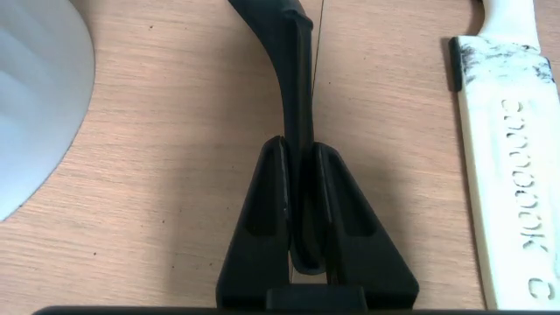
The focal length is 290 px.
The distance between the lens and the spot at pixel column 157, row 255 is 5 in.
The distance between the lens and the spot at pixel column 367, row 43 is 6 in.
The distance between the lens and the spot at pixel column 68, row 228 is 5 in.
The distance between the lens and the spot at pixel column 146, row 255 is 5 in.
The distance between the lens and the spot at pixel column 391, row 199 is 5 in.
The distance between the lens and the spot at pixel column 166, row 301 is 5 in.
